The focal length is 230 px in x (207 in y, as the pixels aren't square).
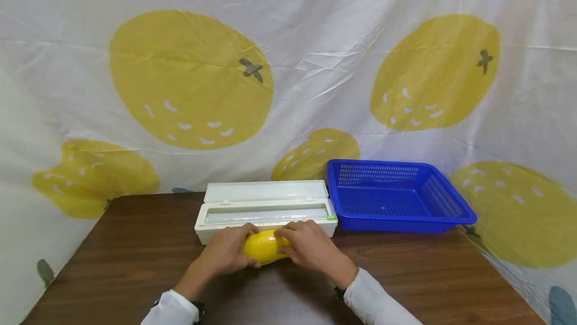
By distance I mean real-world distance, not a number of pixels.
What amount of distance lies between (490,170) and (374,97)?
362 millimetres

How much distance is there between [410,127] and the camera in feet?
2.294

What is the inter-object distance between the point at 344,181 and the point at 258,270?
41.3 centimetres

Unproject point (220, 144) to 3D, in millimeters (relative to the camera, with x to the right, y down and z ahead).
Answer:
(-185, -54, 595)

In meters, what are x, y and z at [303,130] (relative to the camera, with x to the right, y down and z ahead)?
(0.029, -0.095, 0.613)

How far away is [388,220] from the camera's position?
1.997ft

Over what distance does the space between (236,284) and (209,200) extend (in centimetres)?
22.9

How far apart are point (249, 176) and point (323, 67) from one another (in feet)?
1.322

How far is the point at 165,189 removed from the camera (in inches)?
27.04

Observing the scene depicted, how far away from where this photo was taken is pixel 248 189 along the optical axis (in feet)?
2.143

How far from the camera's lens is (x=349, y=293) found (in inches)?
15.50

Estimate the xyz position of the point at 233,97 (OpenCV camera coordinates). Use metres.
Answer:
(-0.131, -0.161, 0.514)

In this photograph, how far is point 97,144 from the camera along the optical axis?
1.774 feet

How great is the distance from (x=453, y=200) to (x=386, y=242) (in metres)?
0.231

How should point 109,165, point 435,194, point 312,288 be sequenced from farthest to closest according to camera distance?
1. point 435,194
2. point 109,165
3. point 312,288

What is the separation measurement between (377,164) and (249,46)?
53.0cm

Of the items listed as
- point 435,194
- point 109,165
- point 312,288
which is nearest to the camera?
point 312,288

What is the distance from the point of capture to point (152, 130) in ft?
1.746

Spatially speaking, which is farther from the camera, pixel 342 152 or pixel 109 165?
pixel 342 152

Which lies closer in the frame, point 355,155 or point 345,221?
point 345,221

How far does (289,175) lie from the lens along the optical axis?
0.766m

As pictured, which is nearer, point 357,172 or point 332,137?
point 332,137

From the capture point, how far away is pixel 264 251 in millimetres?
509
